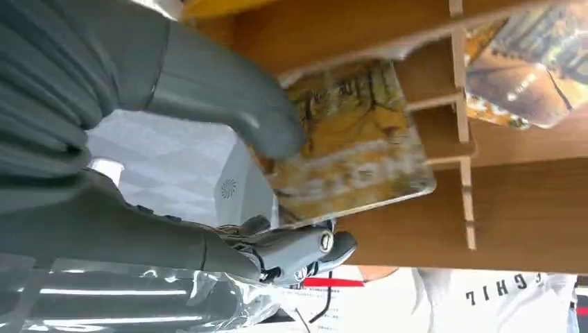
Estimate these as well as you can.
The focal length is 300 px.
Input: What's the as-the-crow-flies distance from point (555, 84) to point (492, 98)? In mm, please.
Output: 26 mm
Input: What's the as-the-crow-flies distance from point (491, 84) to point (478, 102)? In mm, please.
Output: 10 mm
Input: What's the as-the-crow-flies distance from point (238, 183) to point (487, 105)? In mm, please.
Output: 1219 mm
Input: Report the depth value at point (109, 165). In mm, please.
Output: 2254 mm
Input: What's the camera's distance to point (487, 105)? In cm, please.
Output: 14.8 cm
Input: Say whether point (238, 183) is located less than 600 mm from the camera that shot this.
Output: no
